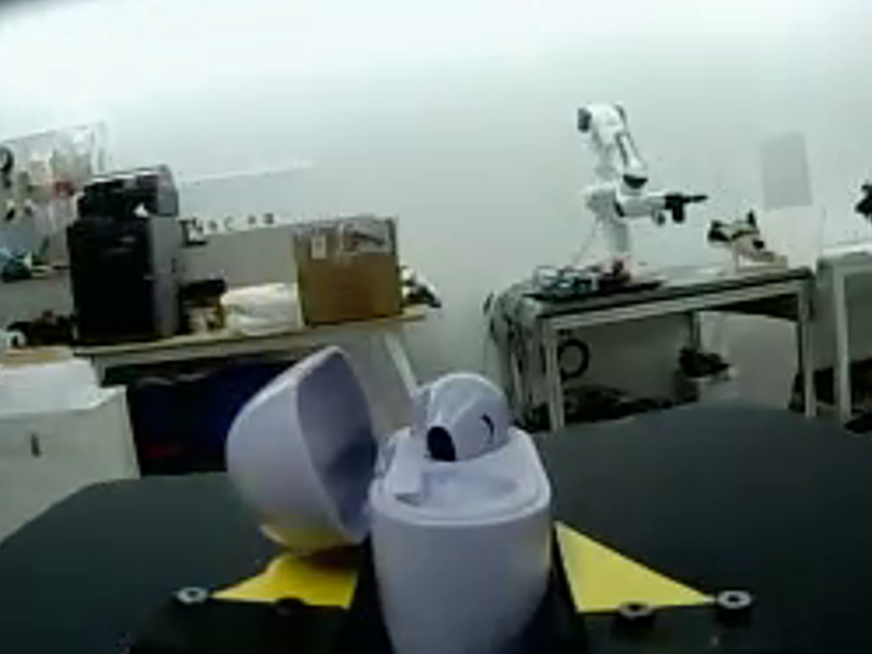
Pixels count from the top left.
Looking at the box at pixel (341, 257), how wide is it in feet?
1.1
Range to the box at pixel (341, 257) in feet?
8.0
